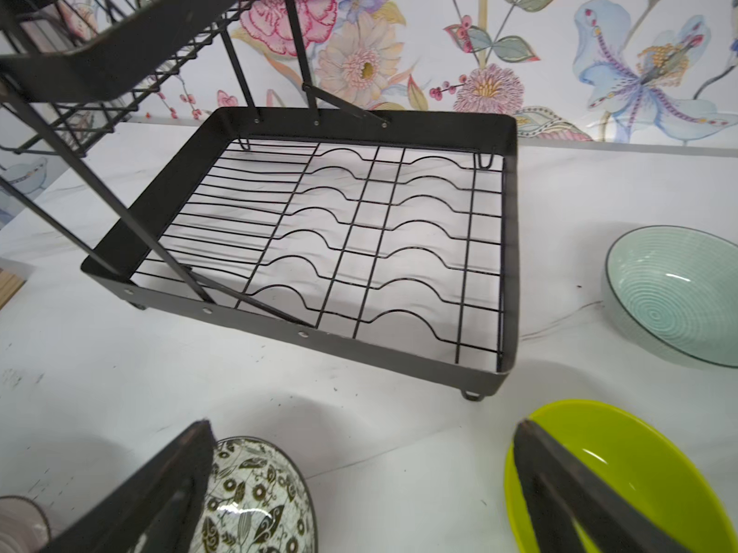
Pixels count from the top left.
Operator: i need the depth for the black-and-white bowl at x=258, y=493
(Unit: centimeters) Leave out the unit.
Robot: 24.3
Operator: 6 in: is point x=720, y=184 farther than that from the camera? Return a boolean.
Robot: True
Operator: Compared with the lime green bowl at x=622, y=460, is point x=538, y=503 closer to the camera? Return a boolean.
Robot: True
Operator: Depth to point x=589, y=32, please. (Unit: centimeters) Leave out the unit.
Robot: 36.1
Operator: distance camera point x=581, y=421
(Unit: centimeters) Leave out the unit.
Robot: 21.9
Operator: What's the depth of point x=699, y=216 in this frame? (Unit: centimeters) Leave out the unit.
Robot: 33.5
